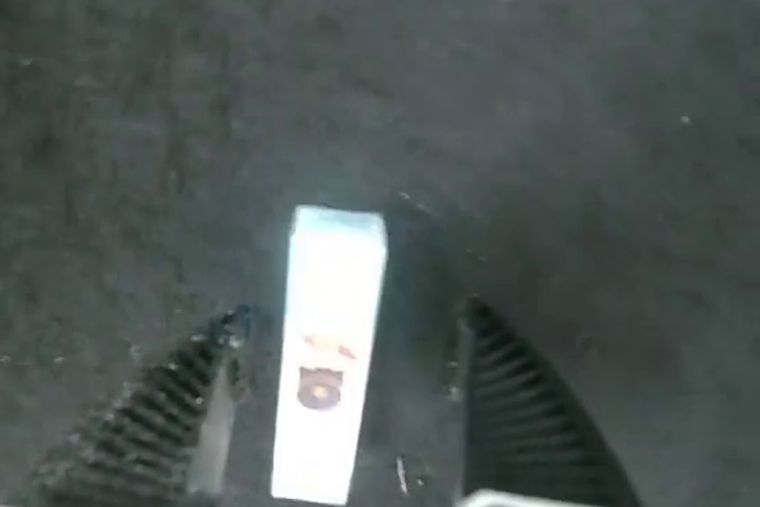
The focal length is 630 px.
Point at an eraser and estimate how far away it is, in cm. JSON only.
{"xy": [330, 357], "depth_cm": 12.3}
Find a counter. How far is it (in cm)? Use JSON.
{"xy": [43, 83], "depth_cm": 11.2}
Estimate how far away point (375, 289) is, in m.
0.116
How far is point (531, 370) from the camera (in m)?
0.105
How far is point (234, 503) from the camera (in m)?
0.151
